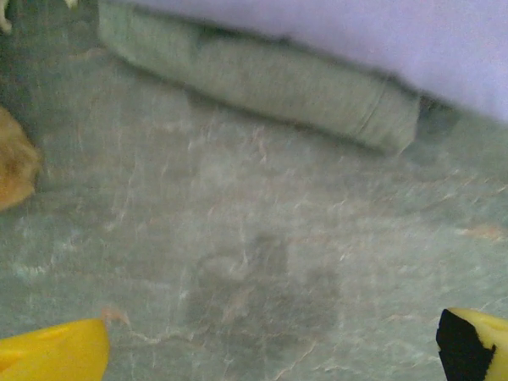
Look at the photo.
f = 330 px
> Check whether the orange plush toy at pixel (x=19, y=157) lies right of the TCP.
No.
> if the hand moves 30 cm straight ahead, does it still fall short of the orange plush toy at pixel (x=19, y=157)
No.
